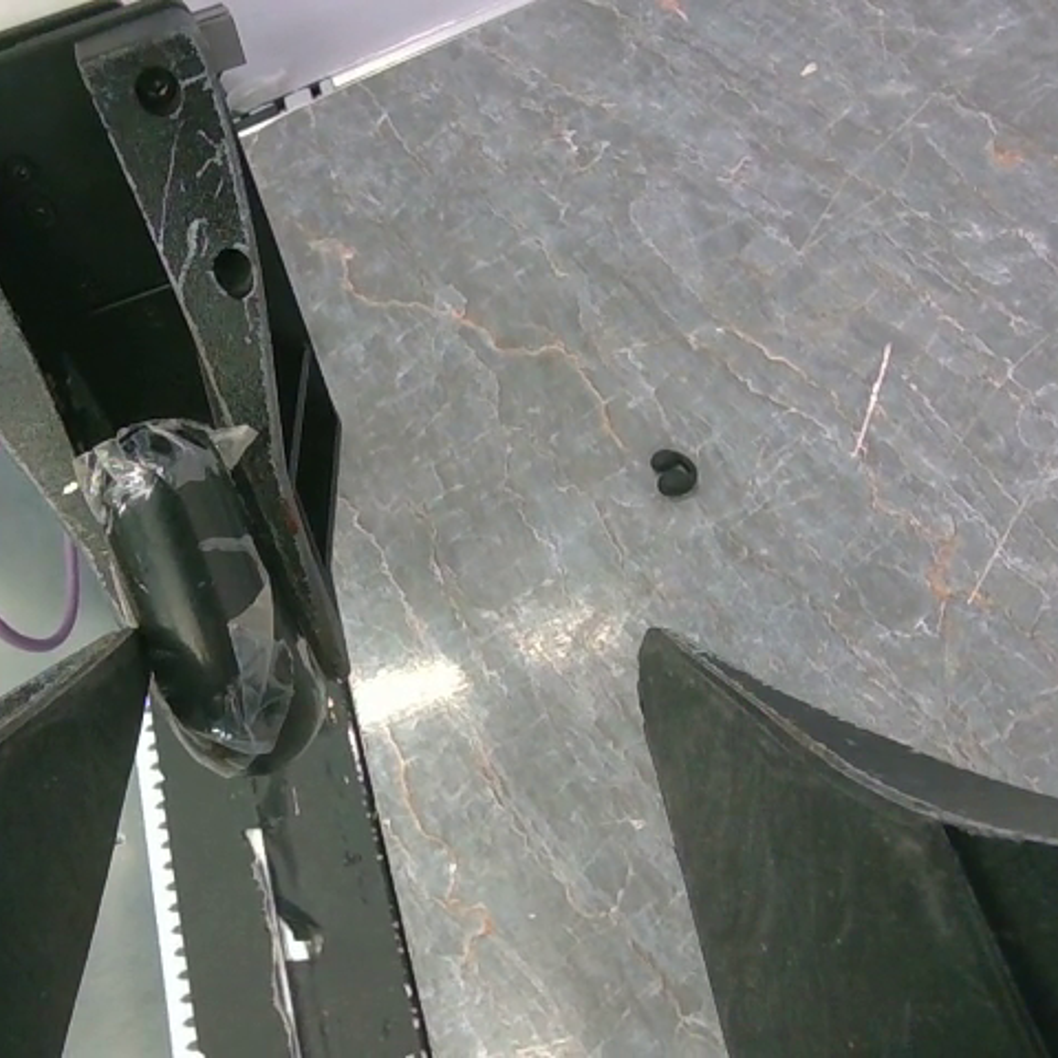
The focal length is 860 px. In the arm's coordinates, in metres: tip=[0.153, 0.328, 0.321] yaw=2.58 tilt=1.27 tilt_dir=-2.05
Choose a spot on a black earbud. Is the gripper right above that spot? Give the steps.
Black earbud: at (675, 472)
Where the gripper would land: (554, 805)
Gap right in the image ≈ 0.077 m
Gap up in the image ≈ 0.164 m
Image right, in the arm's axes = (cos(yaw), sin(yaw)) = (cos(2.58), sin(2.58)) = (-0.846, 0.533)
Image up, in the arm's axes = (-sin(yaw), cos(yaw)) = (-0.533, -0.846)
Move = gap right * image right + gap up * image up = 0.077 * (-0.846, 0.533) + 0.164 * (-0.533, -0.846) = (-0.153, -0.098) m
Goal = tip + move = (0.153, 0.328) + (-0.153, -0.098) = (0.000, 0.230) m
Distance to move = sqrt((-0.153)^2 + (-0.098)^2) = 0.182 m
Lined up (within 0.02 m)? 0.182 >= 0.02, so no
